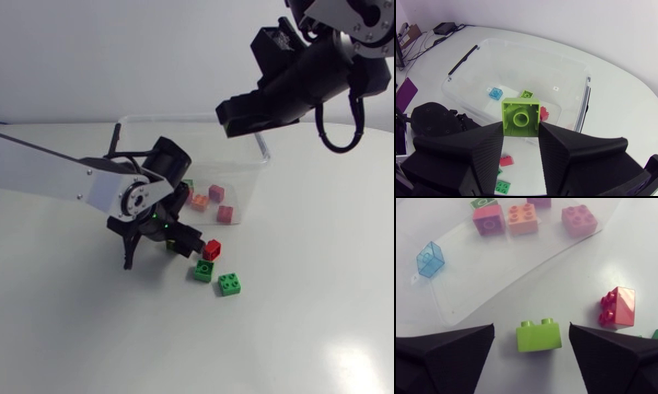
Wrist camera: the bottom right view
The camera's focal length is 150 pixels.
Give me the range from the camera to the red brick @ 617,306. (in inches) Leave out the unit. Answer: 4.1
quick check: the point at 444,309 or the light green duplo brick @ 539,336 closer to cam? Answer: light green duplo brick @ 539,336
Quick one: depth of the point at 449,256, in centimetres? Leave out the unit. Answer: 17.6
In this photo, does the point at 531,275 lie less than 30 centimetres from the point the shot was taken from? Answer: Yes
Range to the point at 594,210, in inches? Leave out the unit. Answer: 6.8
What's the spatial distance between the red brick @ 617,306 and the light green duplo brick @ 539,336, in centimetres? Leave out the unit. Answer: 6.6
